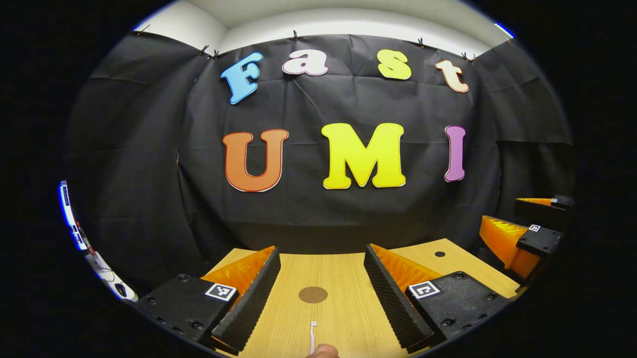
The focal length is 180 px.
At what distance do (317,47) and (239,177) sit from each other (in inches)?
33.79

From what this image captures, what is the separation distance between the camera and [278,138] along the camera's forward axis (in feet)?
2.267

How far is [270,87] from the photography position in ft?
2.261

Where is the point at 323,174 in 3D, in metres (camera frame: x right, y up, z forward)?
(0.021, 0.018, 0.687)

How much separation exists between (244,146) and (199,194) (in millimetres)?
330

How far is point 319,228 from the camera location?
0.680m

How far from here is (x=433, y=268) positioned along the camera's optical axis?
18.40 inches

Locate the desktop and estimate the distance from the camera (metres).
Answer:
(332, 274), 0.534 metres

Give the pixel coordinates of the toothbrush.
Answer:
(313, 337)

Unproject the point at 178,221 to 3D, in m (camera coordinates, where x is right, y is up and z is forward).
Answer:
(-0.654, -0.221, 0.590)

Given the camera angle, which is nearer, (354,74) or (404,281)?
(404,281)

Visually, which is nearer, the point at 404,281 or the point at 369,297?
the point at 404,281

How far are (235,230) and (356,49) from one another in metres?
1.186

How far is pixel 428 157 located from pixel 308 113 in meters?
0.565

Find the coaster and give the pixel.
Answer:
(313, 294)

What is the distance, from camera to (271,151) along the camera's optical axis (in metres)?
0.690

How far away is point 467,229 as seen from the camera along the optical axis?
2.161 feet

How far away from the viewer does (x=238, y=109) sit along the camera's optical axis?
0.691 m

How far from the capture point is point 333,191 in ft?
2.246

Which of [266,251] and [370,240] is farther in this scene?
[370,240]
